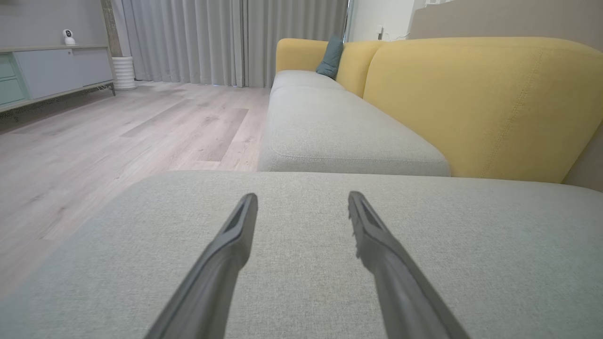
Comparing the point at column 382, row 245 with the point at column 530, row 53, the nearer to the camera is the point at column 382, row 245.
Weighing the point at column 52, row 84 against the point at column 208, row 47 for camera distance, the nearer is the point at column 52, row 84.
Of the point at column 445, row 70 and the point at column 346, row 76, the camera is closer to the point at column 445, row 70.
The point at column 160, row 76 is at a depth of 3.3 meters.
